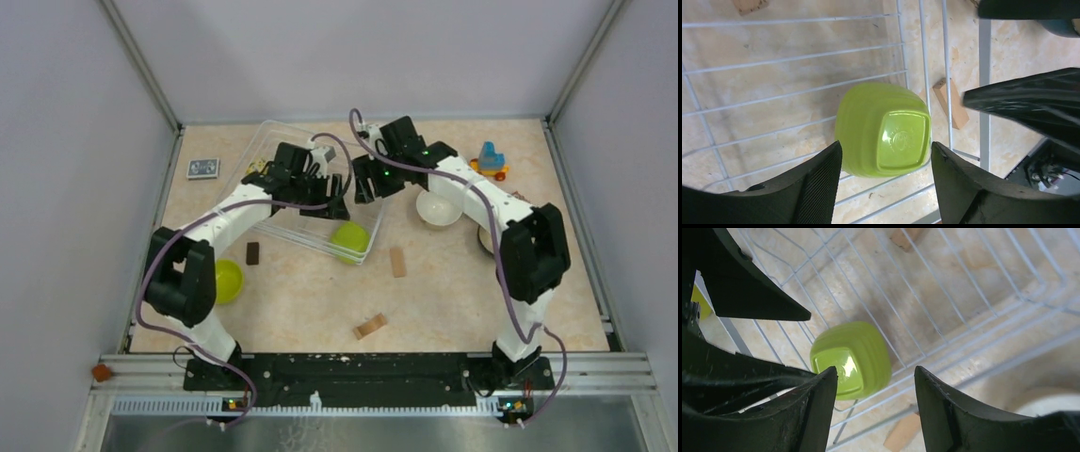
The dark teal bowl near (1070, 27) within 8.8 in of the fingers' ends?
No

